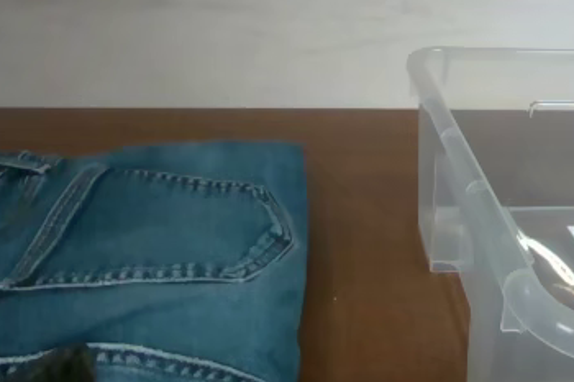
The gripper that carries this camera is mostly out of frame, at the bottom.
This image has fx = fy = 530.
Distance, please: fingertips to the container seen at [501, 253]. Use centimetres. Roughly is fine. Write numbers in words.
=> Ten centimetres.
